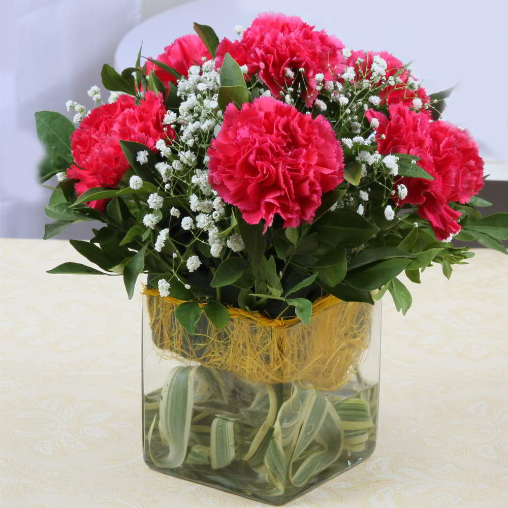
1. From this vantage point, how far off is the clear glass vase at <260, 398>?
69.8 centimeters
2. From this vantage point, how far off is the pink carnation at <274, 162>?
61.1 centimeters
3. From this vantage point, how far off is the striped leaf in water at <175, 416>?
72.6 centimeters
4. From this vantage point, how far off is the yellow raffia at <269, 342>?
68.7 centimeters
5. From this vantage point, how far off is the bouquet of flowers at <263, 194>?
61.3 centimeters
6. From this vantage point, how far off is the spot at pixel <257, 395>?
69.8 centimeters
